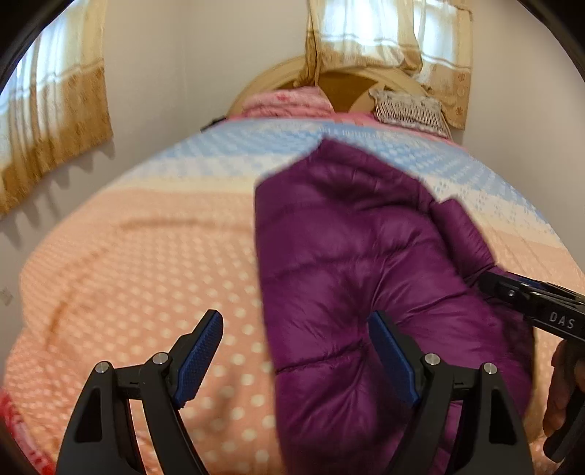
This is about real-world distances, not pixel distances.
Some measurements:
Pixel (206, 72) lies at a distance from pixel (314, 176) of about 213.8 cm.
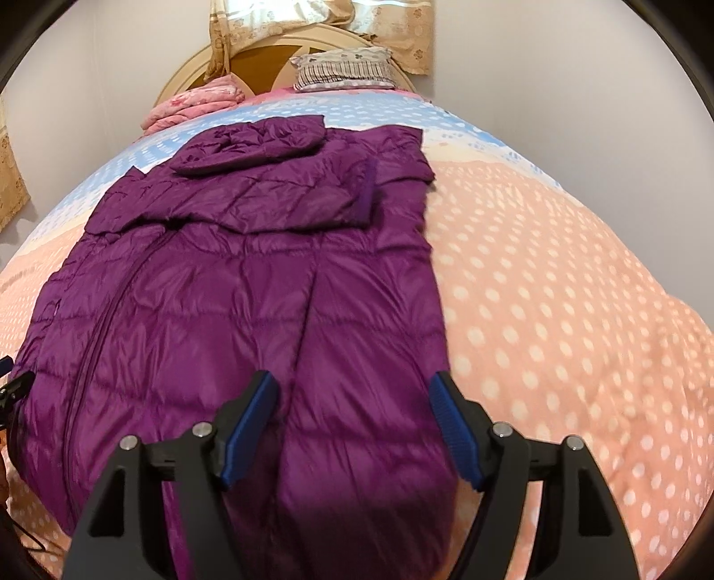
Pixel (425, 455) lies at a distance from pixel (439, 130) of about 59.7 cm.
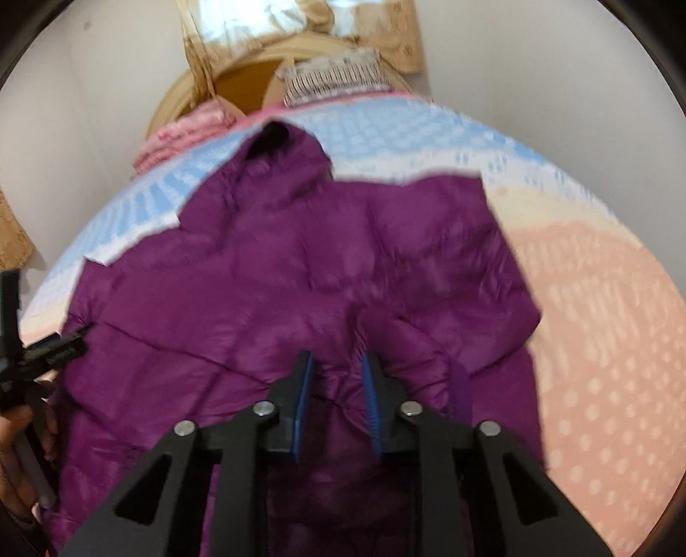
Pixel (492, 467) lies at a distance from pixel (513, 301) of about 10.0 cm.
